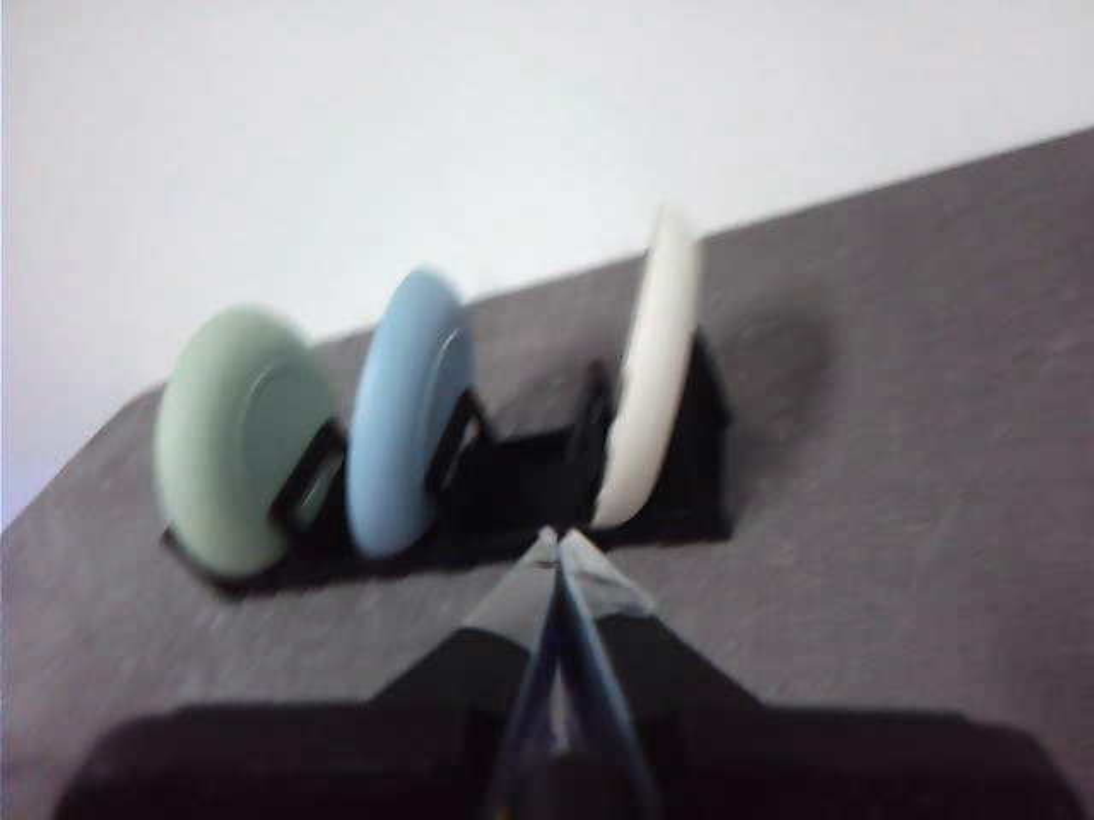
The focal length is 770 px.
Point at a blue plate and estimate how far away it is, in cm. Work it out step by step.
Position in the image: (416, 376)
Opposite edges: (368, 557), (442, 280)
Size in pixels = sqrt((442 - 368)^2 + (557 - 280)^2) = 287 px
Real size ≈ 18.2 cm
Depth = focal length * real size / size in pixels = 770 * 18.2 / 287 = 48.8 cm
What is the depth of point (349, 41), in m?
0.742
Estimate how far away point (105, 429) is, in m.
1.031
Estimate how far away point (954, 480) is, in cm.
43.1
